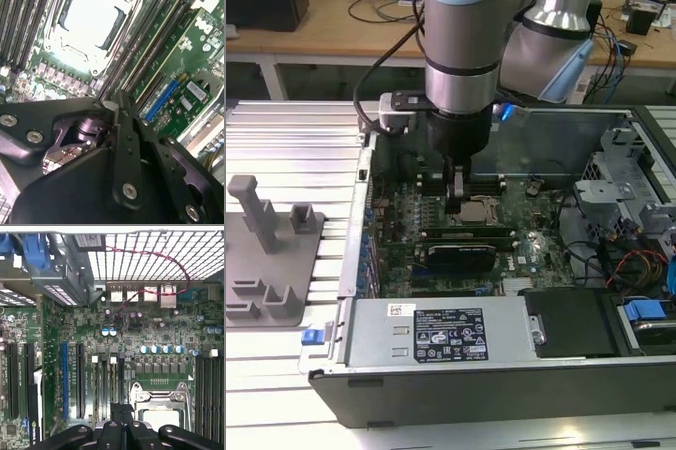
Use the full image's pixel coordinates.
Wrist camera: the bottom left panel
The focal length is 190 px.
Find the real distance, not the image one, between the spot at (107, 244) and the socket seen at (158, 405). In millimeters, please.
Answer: They're about 186 millimeters apart.
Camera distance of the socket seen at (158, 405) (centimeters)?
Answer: 22.1 centimeters.
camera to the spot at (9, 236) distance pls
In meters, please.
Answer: It's about 0.101 meters away.
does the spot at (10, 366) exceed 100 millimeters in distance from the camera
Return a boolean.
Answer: True
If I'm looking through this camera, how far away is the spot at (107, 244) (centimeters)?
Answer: Depth: 10.9 centimeters.
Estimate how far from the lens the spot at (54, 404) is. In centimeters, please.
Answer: Close to 17.7 centimeters.
